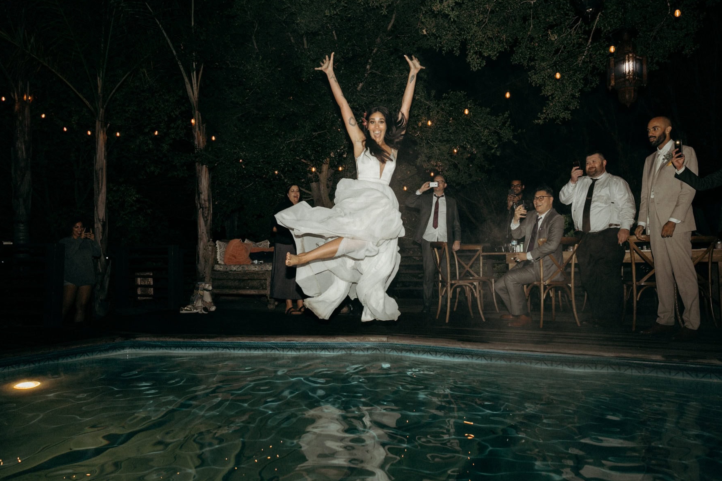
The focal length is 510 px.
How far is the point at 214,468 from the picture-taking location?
2.53m

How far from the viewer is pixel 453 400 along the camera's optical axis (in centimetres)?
364

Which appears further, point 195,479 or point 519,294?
point 519,294

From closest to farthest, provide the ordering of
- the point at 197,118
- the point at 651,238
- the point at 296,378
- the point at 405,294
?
1. the point at 296,378
2. the point at 651,238
3. the point at 197,118
4. the point at 405,294

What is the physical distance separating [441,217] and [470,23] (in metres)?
3.54

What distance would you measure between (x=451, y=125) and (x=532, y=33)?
6.78 ft

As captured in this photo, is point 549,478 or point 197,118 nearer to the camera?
point 549,478

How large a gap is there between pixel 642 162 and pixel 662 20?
24.3ft

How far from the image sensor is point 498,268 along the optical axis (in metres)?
11.4

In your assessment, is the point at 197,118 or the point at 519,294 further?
the point at 197,118

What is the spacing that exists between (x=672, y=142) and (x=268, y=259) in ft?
24.9

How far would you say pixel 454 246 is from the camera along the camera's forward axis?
7162mm

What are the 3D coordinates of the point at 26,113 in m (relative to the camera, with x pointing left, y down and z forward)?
(7.82, -2.98, 12.00)

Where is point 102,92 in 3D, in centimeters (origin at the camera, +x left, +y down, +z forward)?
(430, -246, 854)

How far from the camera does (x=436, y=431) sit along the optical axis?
305 centimetres

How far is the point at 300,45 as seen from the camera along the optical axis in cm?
887

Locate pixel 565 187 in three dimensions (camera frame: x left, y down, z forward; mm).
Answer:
(-2544, -660, 6417)

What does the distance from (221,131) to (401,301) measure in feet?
17.7

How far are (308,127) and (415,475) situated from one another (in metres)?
6.86

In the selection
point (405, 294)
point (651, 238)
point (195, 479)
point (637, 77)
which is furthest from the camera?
point (405, 294)

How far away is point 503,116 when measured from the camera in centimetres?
975

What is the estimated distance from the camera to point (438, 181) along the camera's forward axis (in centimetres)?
721

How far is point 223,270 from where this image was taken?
383 inches
